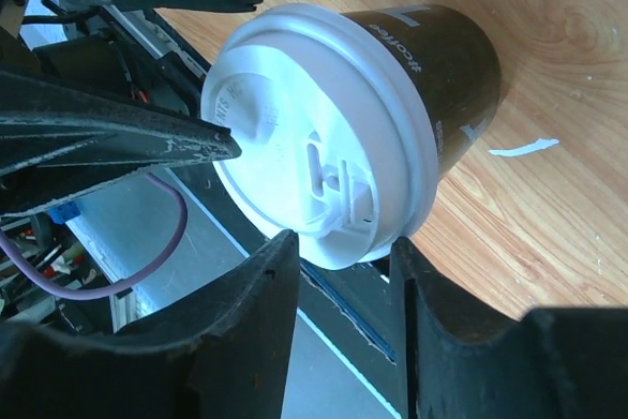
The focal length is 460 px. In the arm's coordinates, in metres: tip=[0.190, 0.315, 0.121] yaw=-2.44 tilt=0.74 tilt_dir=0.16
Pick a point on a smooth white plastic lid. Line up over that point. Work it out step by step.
Smooth white plastic lid: at (311, 93)
Where the gripper would land: (343, 240)
Offset right in the image ≈ -0.006 m
Offset up in the image ≈ 0.048 m
Image right, in the arm's axes = (cos(yaw), sin(yaw)) = (cos(-2.44), sin(-2.44)) = (-0.764, -0.645)
Image up, in the arm's axes = (-sin(yaw), cos(yaw)) = (0.645, -0.764)
Move = offset right × image right + offset up × image up = -0.006 × (-0.764, -0.645) + 0.048 × (0.645, -0.764) = (0.036, -0.033) m
Goal = tip + move = (0.190, 0.315) + (0.036, -0.033) = (0.226, 0.282) m
Distance to move = √(0.036² + (-0.033)²) = 0.049 m
Lined up already (within 0.02 m)? 0.049 ≥ 0.02, so no
